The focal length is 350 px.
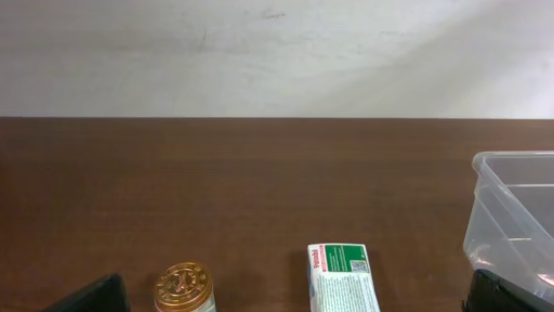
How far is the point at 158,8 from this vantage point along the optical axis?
1.855ft

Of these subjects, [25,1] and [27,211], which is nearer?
[27,211]

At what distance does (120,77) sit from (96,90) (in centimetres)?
5.3

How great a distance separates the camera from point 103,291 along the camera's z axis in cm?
8.6

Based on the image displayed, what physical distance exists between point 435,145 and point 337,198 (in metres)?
0.216

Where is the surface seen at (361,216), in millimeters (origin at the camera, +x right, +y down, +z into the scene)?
(95, 67, 385)

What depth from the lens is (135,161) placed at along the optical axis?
509 mm

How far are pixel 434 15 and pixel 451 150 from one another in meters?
0.212

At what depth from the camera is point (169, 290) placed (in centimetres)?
24.5

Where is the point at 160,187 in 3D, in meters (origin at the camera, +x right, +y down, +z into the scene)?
(-0.145, 0.040, 0.450)

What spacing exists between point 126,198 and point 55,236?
81 millimetres

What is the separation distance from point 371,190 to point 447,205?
9.0cm

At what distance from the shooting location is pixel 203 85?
2.031ft

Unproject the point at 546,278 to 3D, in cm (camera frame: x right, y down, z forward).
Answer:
(17.3, 7.9, 21.0)

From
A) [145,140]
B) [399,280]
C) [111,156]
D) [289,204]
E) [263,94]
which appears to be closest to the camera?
[399,280]

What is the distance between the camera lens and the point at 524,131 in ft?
1.852

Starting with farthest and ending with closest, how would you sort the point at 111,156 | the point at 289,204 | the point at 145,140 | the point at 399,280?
1. the point at 145,140
2. the point at 111,156
3. the point at 289,204
4. the point at 399,280

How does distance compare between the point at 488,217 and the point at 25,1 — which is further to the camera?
the point at 25,1

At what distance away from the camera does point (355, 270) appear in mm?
277

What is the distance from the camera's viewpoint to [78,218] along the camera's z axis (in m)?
0.401

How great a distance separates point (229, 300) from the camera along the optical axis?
294 mm

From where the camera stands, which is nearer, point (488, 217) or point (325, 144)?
point (488, 217)

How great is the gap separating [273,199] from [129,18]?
38.7 centimetres
